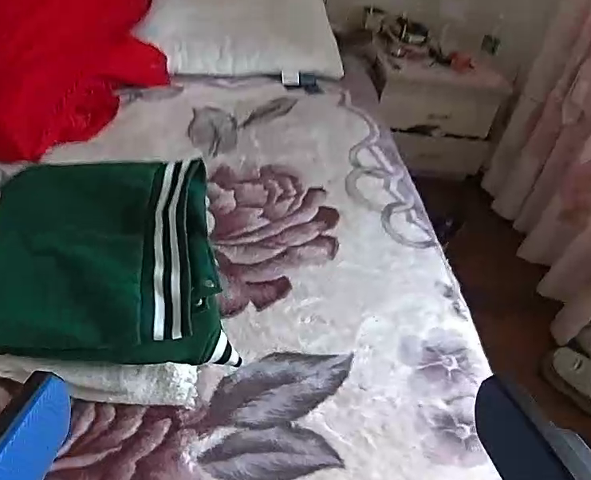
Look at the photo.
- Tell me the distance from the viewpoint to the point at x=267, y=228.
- 907 mm.
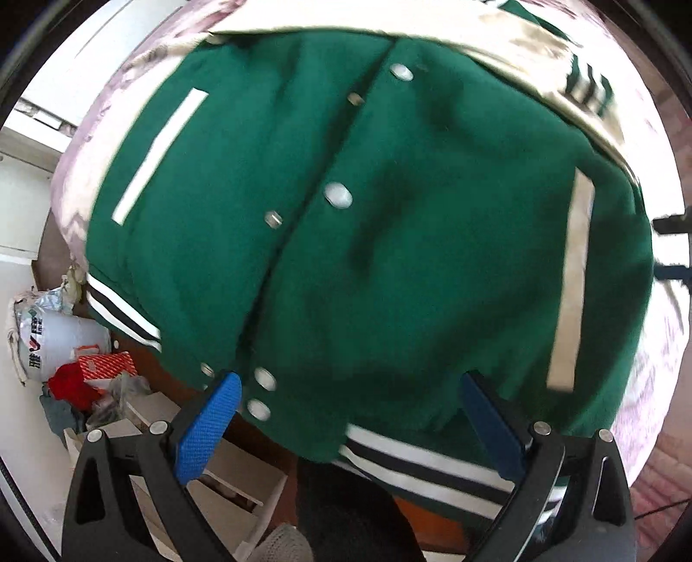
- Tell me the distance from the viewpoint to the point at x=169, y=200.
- 160 mm.
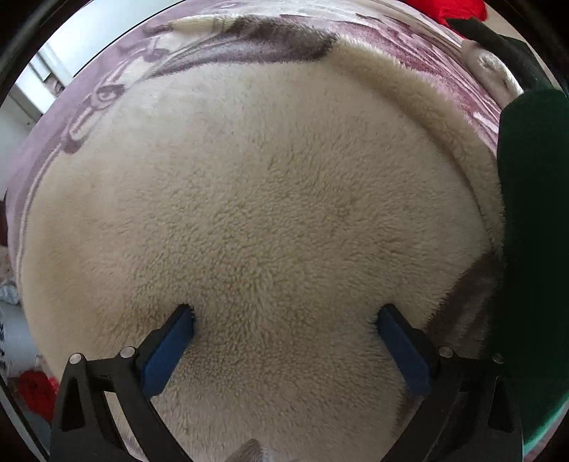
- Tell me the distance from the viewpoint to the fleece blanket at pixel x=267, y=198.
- 99 mm.
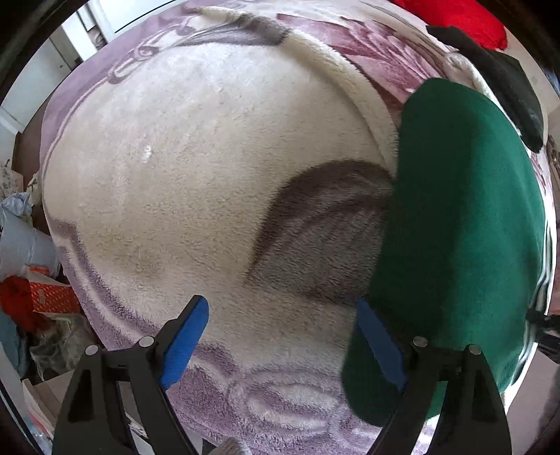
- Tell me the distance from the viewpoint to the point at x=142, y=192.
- 142 mm.
